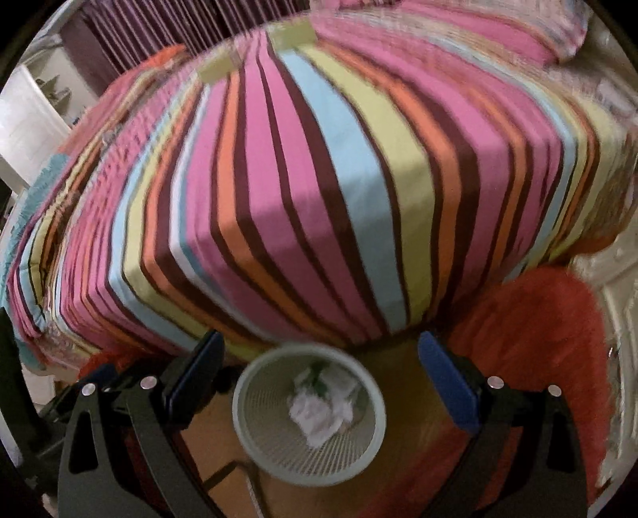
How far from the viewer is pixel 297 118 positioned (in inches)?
7.87

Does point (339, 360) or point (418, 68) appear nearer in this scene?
point (418, 68)

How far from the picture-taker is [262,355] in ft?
1.16

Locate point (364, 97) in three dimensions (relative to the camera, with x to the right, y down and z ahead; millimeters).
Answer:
(40, -156, 195)

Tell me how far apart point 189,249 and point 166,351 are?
0.802 feet

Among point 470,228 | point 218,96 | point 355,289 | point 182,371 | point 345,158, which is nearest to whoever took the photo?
point 182,371

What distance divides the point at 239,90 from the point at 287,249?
0.923 ft

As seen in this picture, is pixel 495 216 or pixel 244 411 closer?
pixel 495 216

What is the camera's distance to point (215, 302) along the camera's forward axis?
0.22 metres

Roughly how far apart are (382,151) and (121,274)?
0.28m

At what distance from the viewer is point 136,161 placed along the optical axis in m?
0.29

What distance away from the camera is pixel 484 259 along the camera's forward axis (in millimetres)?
249

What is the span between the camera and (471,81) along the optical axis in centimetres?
18.3

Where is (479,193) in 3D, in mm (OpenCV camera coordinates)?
(129, -56, 168)

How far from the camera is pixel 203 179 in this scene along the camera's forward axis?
0.20m

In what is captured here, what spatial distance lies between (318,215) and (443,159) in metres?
0.10

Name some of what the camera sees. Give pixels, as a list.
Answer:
- yellowish scraps (293, 35)

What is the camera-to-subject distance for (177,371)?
2.77 inches
